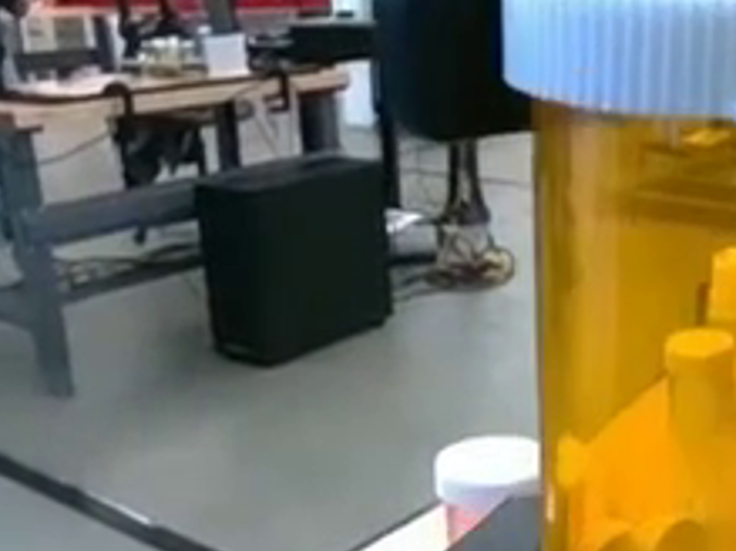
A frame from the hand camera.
<question>So how far away from us is the surface at (283, 300) in this picture? Round it.</question>
<answer>approximately 3.4 metres</answer>
<question>How much more distant from the viewpoint is the surface at (250, 179) than the white cap at (714, 41)? Round it.</question>
<answer>approximately 3.3 metres</answer>
<question>From the camera, how far is the surface at (126, 361)? Round it.</question>
<answer>approximately 3.6 metres</answer>
<question>How far is the surface at (92, 102) from where the picture was taken? Round it.</question>
<answer>approximately 3.2 metres</answer>
<question>I need the actual distance from the white cap at (714, 41) to the surface at (179, 11), not the on-screen one. Round it.</question>
<answer>approximately 4.0 metres</answer>
<question>What is the depth value of the surface at (179, 11)? Round it.</question>
<answer>approximately 3.9 metres</answer>
